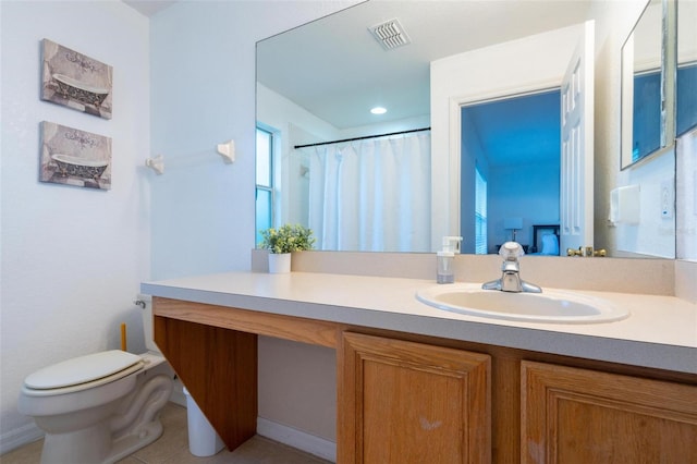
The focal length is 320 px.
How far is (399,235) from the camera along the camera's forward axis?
1378 millimetres

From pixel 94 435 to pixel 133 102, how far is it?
184 centimetres

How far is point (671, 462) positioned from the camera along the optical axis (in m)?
0.53

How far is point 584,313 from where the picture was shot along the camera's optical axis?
83 cm

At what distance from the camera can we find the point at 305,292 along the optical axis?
1019 millimetres

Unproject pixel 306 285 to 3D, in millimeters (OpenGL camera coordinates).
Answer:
(-149, -191, -1154)

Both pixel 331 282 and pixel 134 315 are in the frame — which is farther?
pixel 134 315

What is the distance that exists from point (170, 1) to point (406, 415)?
2528mm

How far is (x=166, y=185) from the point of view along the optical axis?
6.76 ft

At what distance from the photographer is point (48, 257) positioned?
167 cm

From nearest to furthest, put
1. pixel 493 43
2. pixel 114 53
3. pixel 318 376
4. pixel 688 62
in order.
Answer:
pixel 688 62, pixel 493 43, pixel 318 376, pixel 114 53

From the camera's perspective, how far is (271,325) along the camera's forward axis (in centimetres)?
96

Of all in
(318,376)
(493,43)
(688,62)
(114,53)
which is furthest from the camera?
(114,53)

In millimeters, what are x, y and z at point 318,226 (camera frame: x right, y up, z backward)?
(-145, 29, -1577)

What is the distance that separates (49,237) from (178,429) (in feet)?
3.93

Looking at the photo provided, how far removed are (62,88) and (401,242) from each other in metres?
1.92

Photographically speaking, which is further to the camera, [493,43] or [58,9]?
[58,9]

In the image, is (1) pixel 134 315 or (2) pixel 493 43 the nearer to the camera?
(2) pixel 493 43

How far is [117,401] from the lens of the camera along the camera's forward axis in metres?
1.41

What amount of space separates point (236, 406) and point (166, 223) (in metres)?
1.19

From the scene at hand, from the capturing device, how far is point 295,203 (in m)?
1.64

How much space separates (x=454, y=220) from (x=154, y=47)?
2.21 metres

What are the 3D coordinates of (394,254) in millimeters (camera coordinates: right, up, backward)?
(195, -94, -1370)
